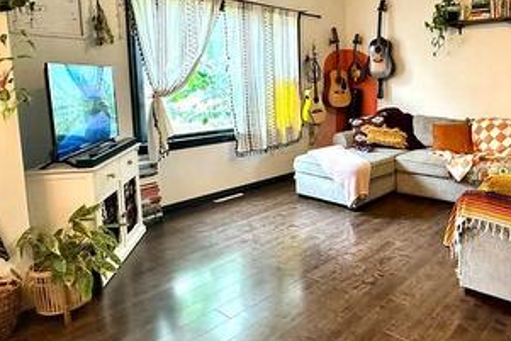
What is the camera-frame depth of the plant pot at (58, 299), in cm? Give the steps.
Opposite edges: (26, 274), (88, 302)
Physical span across the view ≈ 34.3 cm
Span in the image = √((88 - 26)² + (302 - 274)²) = 68 px
Focal length ≈ 430 px
Distance = focal length × physical span / span in the image = 430 × 34.3 / 68 = 216.9 cm
